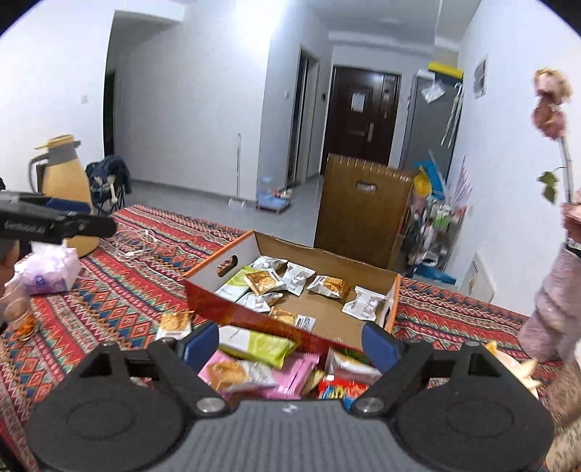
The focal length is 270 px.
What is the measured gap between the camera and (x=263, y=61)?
2169mm

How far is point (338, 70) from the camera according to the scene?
3.674 m

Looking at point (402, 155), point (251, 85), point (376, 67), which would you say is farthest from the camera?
point (376, 67)

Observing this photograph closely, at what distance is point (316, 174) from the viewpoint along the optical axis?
467.0 centimetres

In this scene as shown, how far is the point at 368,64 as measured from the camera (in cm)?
343.7

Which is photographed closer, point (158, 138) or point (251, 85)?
point (251, 85)

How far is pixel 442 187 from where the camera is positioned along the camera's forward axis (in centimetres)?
201.3

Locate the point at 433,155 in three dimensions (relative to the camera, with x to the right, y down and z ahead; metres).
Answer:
(1.481, -1.122, 2.399)

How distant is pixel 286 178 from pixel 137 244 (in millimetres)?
3182

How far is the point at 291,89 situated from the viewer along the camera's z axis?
9.350 feet

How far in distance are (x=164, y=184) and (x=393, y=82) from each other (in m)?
3.883

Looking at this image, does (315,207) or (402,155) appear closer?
(402,155)

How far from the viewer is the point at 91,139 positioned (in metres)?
1.957

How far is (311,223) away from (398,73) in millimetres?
3103

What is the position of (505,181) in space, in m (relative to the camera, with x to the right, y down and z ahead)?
(1.039, -0.393, 0.966)

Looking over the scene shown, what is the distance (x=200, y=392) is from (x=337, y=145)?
4832 mm

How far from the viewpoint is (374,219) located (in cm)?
112.4

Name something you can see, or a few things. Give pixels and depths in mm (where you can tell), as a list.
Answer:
- tissue pack (47, 272)
- small cookie packet (176, 323): 399 mm
- pink packet (295, 373): 316 mm
- green-white packet (258, 343): 351 mm
- glass (16, 309)
- yellow jug (67, 182): 449 mm
